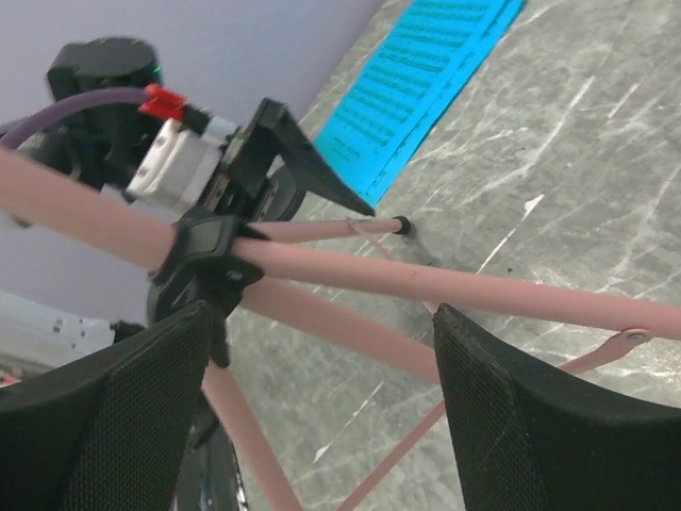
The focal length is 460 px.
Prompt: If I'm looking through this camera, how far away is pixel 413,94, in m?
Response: 0.578 metres.

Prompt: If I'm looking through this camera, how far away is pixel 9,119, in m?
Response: 0.673 metres.

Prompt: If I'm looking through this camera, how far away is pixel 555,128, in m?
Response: 0.402 metres.

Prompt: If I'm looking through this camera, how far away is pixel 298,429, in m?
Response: 0.485 metres.

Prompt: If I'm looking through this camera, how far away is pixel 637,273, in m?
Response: 0.307 metres.

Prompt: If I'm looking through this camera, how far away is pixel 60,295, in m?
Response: 0.838 metres.

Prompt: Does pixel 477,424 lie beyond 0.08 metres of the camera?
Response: Yes.

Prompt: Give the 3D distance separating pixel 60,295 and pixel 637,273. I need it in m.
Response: 0.891 metres.

